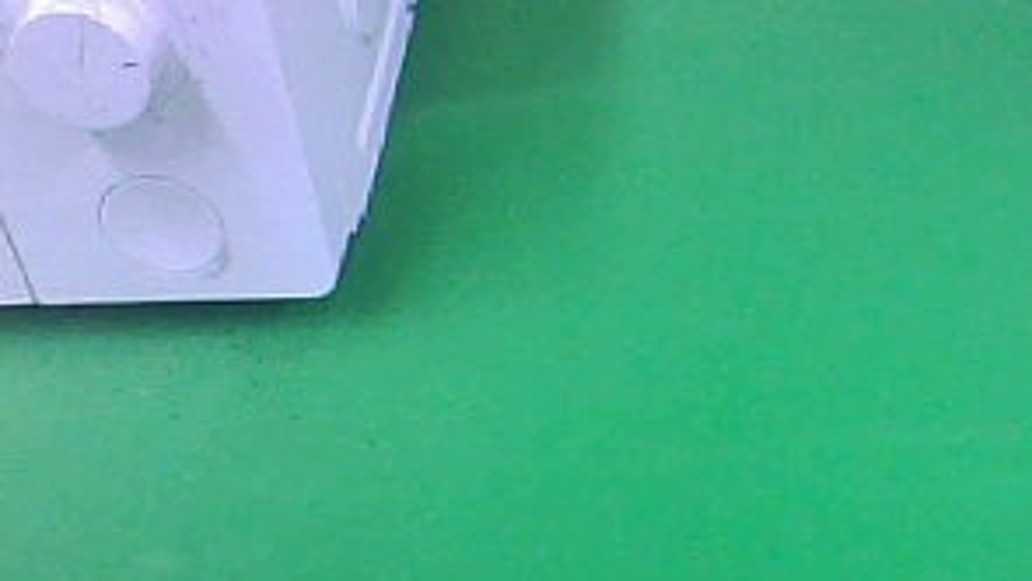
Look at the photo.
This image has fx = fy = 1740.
The real-world width of the round button near (x=162, y=225) is close to 3.5 centimeters.
The estimated depth of the round button near (x=162, y=225) from the camera is 50.6 centimeters.
